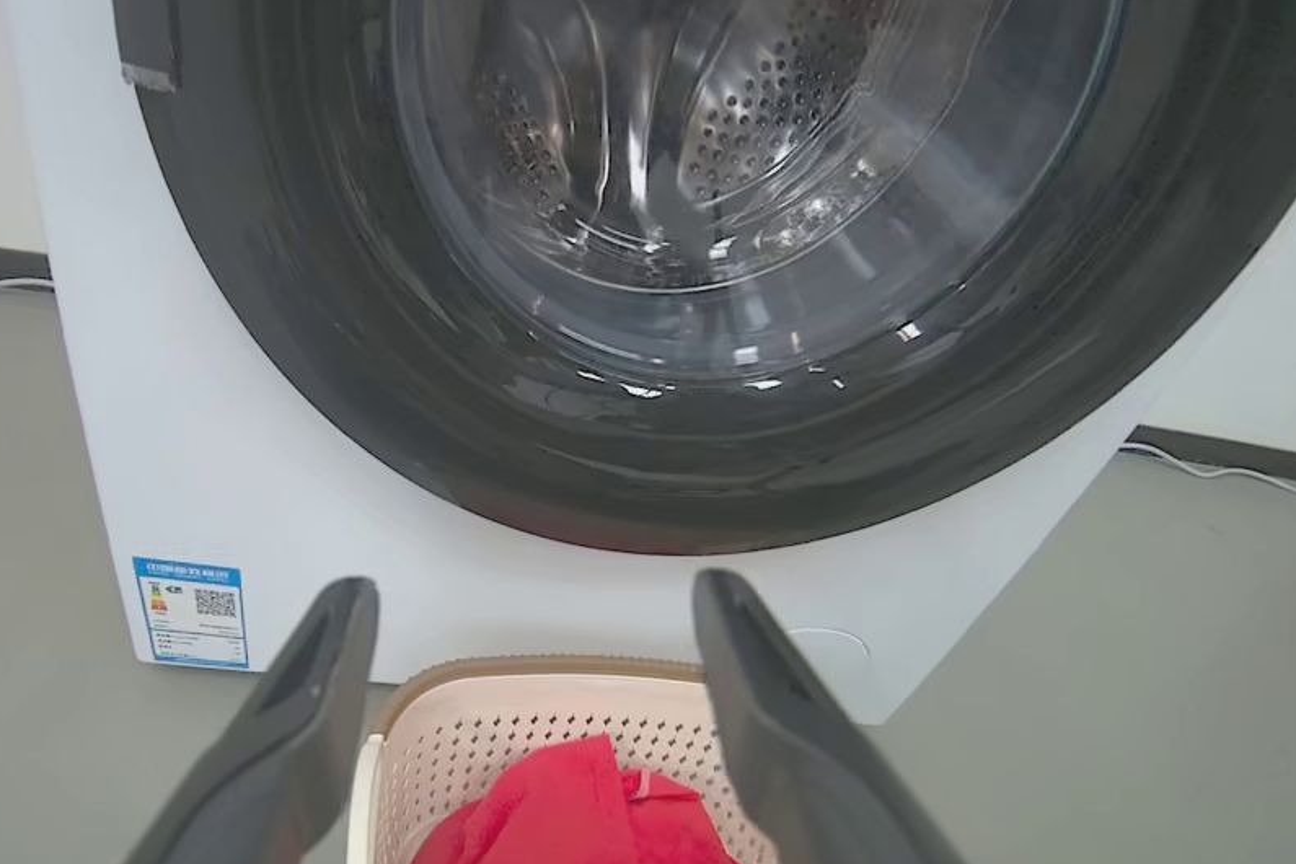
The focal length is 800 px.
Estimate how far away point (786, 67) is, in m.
0.37
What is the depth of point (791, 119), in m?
0.39
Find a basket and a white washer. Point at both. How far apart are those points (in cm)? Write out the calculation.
Basket: pixel (494, 708), depth ≈ 51.1 cm
White washer: pixel (263, 504), depth ≈ 49.6 cm
Gap in the image plane ≈ 19.5 cm
Depth gap = 51.1 − 49.6 = 1.5 cm
Straight-line distance = √(gap in the image plane² + depth gap²) = √(19.5² + 1.5²) = 19.6 cm
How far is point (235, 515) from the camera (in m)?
0.50
